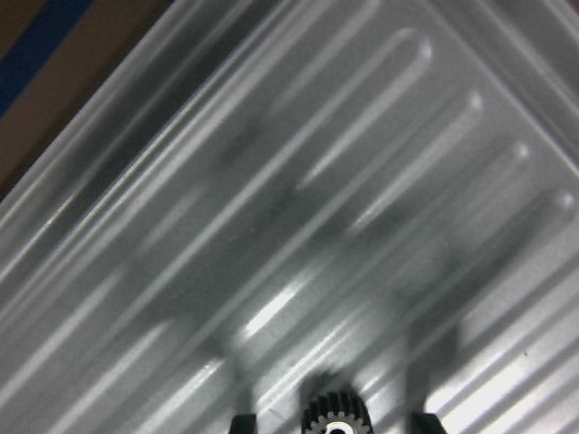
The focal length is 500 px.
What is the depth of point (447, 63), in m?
0.14
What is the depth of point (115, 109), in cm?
14.2
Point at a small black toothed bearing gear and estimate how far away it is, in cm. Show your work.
Position in the image: (335, 423)
Edge pixels: (302, 431), (372, 431)
Size in the image = 372 − 302 = 70 px
Physical size ≈ 2.1 cm
Depth = focal length × physical size / size in the image = 500 × 2.1 / 70 = 15.0 cm
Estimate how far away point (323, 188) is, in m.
0.14
